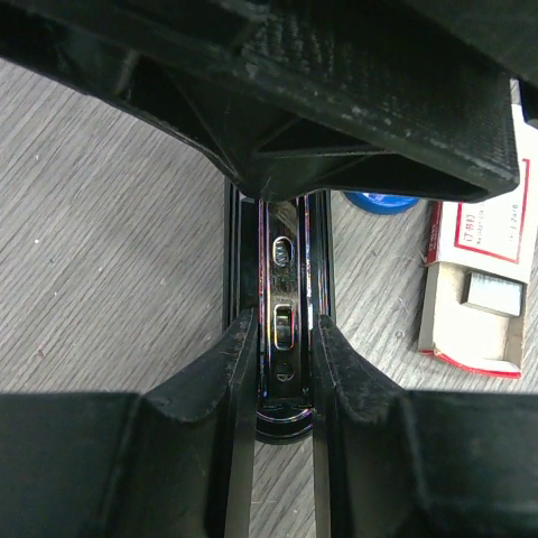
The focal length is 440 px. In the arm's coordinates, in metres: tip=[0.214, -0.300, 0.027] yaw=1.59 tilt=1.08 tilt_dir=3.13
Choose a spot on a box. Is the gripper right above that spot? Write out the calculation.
Box: pixel (480, 260)
Going straight down, the gripper lands at: (282, 320)
Offset right in the picture ≈ 0.070 m
Offset up in the picture ≈ 0.023 m
Picture right, in the arm's axes = (cos(yaw), sin(yaw)) = (cos(1.59), sin(1.59)) = (-0.019, 1.000)
Picture up, in the arm's axes = (-sin(yaw), cos(yaw)) = (-1.000, -0.019)
Move = offset right · picture right + offset up · picture up = 0.070 · (-0.019, 1.000) + 0.023 · (-1.000, -0.019) = (-0.024, 0.070) m
New position = tip + move = (0.214, -0.300) + (-0.024, 0.070) = (0.190, -0.230) m
Distance to move = √((-0.024)² + 0.070²) = 0.074 m
Lined up (within 0.02 m)? 0.074 ≥ 0.02, so no
